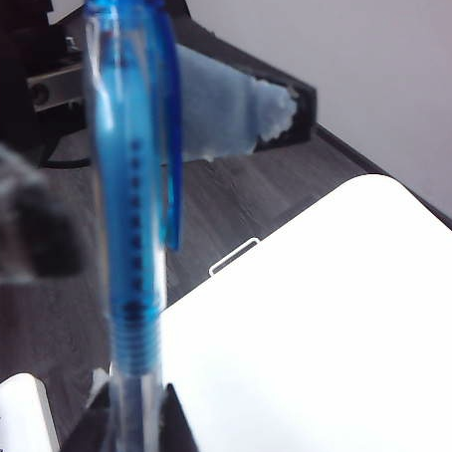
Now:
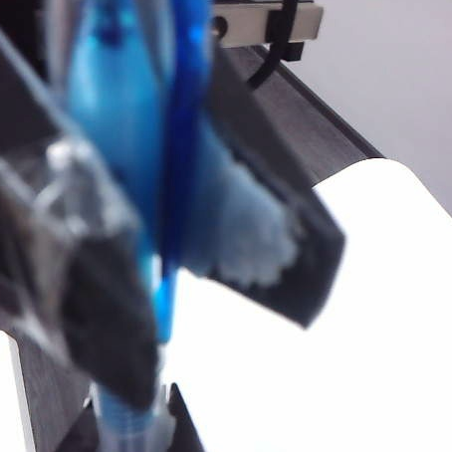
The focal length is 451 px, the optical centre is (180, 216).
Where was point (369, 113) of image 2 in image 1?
[363, 129]
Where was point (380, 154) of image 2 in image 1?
[380, 168]
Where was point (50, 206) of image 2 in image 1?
moved
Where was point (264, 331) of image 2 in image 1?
[275, 349]
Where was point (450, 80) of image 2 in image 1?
[433, 91]
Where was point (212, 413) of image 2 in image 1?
[233, 433]
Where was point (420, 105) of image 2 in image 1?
[410, 117]
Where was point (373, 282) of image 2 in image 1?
[373, 291]
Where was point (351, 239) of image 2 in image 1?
[349, 253]
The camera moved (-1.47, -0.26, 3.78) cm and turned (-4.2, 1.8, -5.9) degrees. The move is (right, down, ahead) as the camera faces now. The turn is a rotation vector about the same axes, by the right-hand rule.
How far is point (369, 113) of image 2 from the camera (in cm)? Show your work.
Same point in image 1: (363, 129)
Lens distortion: small
Without the rotation = (363, 129) rotated by (4.2, -1.8, 5.9) degrees = (359, 114)
Parallax in x = 359 − 369 = -10 px
Pixels from centre = 359 − 180 = 179 px
Depth = (focal length × move right − pixels from centre × move ahead) ÷ parallax = (451 × (-1.47) − 179 × 3.78) ÷ (-10) = (-662.97 − 676.62) ÷ (-10) = -1339.59 ÷ (-10) = 134.0 cm
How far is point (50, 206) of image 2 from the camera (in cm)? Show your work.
Same point in image 1: it moved, so can't triangulate
Depth by eye ≈ 5.4 cm
